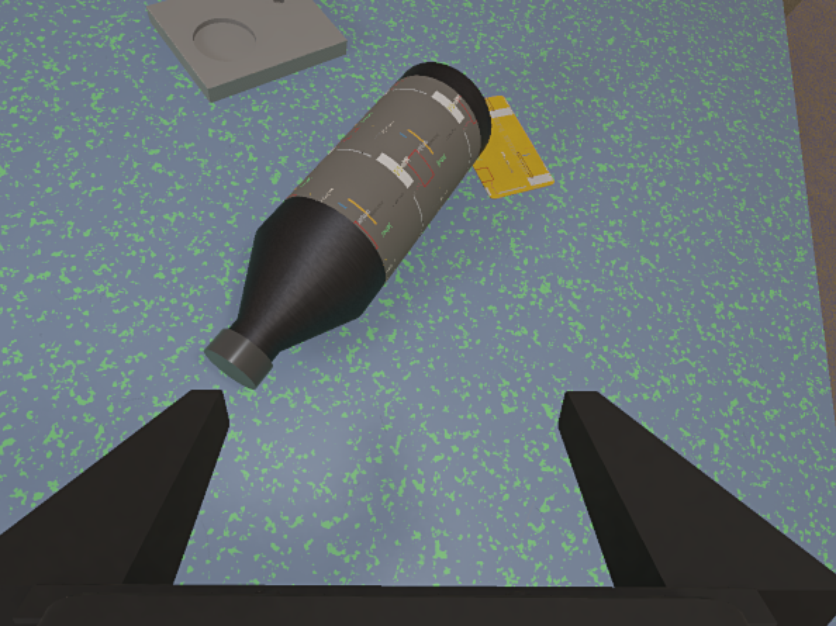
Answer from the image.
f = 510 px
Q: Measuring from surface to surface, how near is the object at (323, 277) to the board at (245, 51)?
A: ~7.5 cm
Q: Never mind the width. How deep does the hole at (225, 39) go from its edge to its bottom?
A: ~0.3 cm
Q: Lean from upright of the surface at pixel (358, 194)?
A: ~85°
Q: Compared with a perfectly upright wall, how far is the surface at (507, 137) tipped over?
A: ~90°
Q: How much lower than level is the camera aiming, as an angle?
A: ~62°
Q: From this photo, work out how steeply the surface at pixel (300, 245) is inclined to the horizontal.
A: ~28°
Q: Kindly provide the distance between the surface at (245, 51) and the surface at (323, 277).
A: ~21.6 cm
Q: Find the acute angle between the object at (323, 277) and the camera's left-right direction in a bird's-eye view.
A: ~60°
